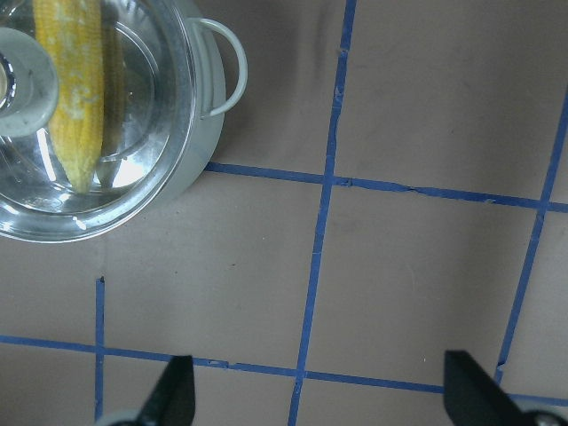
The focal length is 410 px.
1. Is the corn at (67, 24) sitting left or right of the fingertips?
left
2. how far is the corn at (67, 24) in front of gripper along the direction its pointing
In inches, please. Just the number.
7.5
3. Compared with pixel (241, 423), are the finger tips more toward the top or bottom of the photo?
Top.
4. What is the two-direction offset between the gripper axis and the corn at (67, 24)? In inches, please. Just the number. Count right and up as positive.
-7.4, 7.4
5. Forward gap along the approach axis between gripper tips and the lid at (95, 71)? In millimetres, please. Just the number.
207
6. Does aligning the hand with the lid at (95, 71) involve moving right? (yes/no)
No.
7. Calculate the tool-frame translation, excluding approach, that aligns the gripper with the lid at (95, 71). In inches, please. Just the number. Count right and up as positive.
-6.8, 6.1
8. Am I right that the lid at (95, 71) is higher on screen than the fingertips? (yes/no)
Yes.
